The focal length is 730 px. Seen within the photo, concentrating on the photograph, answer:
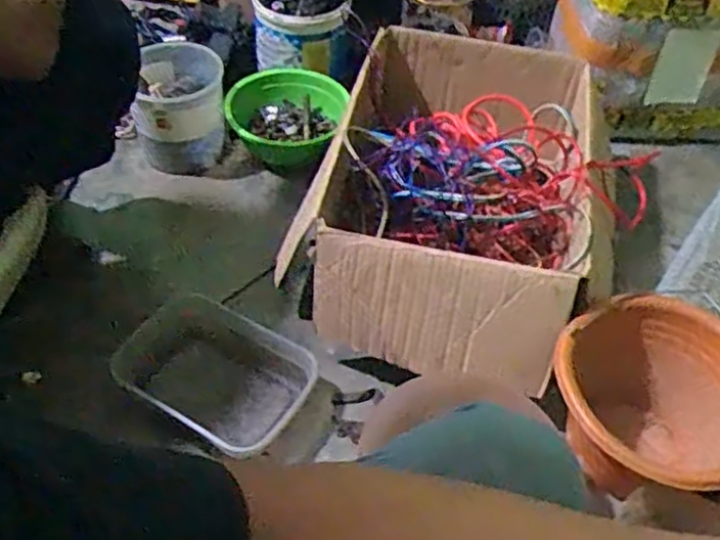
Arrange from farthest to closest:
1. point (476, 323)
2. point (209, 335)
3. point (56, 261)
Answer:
1. point (56, 261)
2. point (209, 335)
3. point (476, 323)

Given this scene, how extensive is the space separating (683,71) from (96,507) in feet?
3.897

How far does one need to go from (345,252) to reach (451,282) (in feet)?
0.459

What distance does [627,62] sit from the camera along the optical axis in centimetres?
124.4

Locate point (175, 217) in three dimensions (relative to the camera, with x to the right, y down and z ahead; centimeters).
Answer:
(-32.3, -9.2, 127.8)

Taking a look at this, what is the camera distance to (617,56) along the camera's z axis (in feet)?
4.065

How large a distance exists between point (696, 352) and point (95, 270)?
902 millimetres

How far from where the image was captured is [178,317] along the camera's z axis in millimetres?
1045

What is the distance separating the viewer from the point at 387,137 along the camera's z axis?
1.095 meters

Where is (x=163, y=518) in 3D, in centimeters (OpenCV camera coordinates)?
(-10.4, 13.1, 38.6)

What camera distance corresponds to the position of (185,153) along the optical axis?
1.290 meters

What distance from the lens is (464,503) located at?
1.109 ft

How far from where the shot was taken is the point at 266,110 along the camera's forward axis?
1323 mm

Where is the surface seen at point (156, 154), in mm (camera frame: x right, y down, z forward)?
(-357, -202, 1285)

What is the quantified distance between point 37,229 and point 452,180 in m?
0.572

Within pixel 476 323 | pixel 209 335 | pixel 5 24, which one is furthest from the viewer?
pixel 209 335

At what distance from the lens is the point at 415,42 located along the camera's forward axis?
4.075 ft

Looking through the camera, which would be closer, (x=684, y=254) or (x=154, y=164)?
(x=684, y=254)

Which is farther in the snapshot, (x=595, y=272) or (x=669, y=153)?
(x=669, y=153)

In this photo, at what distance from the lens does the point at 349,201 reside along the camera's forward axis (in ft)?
3.511

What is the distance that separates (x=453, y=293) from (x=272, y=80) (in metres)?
0.678

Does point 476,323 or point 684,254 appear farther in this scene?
point 684,254

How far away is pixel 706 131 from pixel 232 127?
0.862 metres
